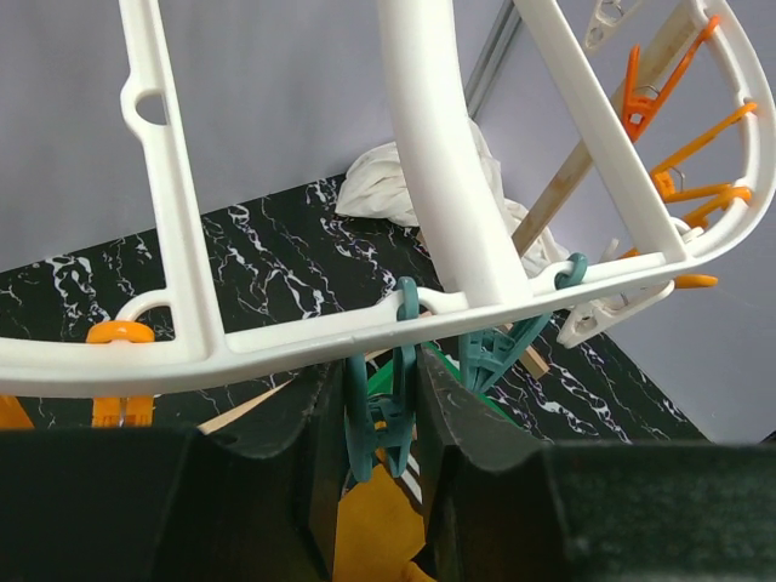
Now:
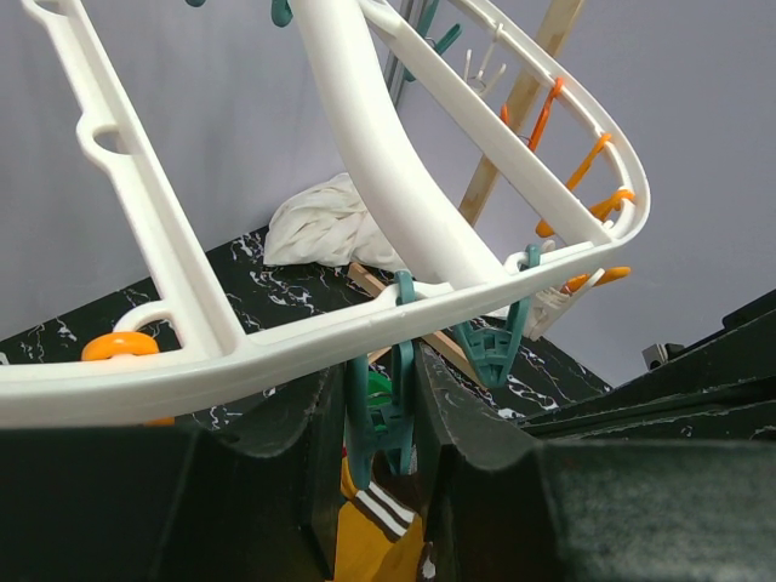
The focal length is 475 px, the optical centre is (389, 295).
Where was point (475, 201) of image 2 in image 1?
[567, 183]
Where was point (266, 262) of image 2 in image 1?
[337, 211]
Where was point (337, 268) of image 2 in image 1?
[407, 228]
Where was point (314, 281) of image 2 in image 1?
[382, 238]
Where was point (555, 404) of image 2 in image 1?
[607, 408]
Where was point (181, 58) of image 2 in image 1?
out of view
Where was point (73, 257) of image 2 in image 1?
hidden
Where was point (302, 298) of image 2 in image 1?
[367, 253]
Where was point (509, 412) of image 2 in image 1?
[556, 407]
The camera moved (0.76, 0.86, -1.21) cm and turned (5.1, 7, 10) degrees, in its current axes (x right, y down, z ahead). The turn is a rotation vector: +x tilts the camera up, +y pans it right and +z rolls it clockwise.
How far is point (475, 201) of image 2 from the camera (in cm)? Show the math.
In image 1: (567, 183)
Lens distortion: small
Without the rotation = (567, 183) rotated by (-5.1, -7, -10) degrees = (484, 207)
Parallax in x = 484 - 475 = 9 px, too small to triangulate
Estimated depth ≈ 53.3 cm
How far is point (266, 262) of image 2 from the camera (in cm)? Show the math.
In image 1: (337, 211)
Lens distortion: small
Without the rotation = (337, 211) rotated by (-5.1, -7, -10) degrees = (268, 268)
Parallax in y = 268 - 262 = 6 px, too small to triangulate
Estimated depth ≈ 69.9 cm
